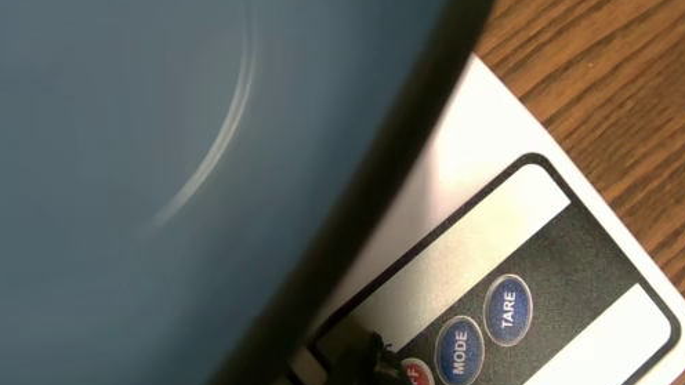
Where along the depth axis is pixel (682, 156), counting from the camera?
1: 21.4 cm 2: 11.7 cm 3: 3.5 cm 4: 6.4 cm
2
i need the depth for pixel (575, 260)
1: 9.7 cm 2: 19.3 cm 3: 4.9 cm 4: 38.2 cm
1
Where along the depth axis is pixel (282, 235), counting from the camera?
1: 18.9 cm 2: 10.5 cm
2
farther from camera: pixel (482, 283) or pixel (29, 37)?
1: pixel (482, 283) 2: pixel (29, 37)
2
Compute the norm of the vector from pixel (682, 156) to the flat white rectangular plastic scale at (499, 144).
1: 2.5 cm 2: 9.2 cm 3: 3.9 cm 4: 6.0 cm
4
